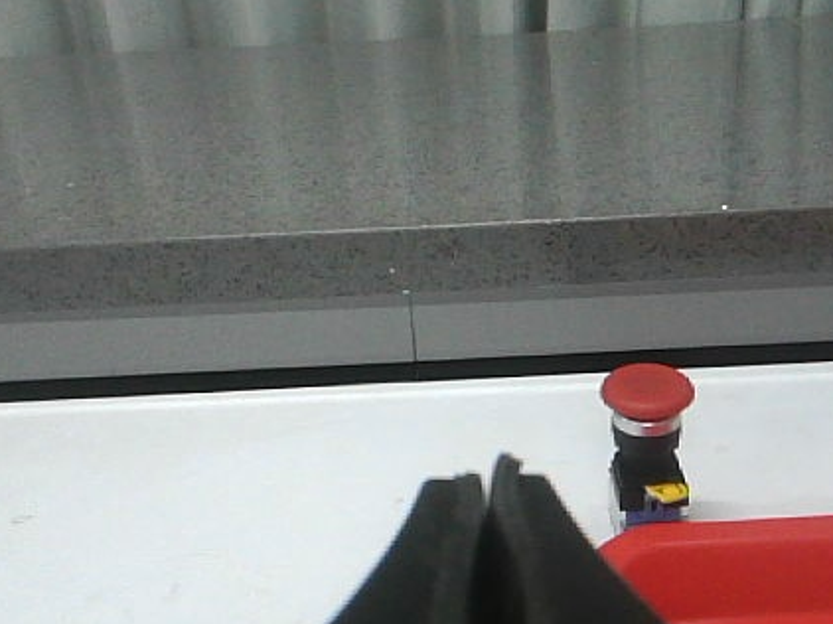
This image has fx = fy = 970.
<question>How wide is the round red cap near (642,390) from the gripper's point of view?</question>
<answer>0.037m</answer>
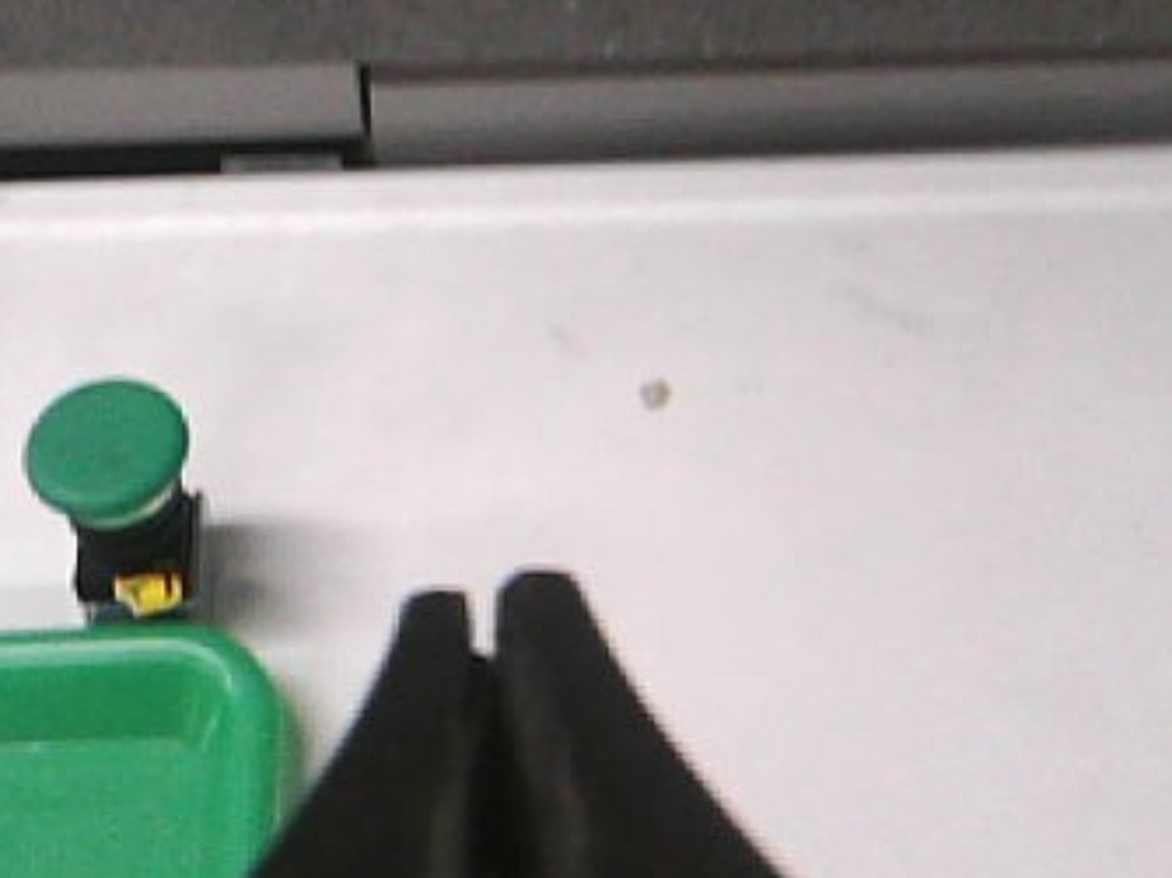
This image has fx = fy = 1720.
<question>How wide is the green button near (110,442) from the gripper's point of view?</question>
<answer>0.036m</answer>
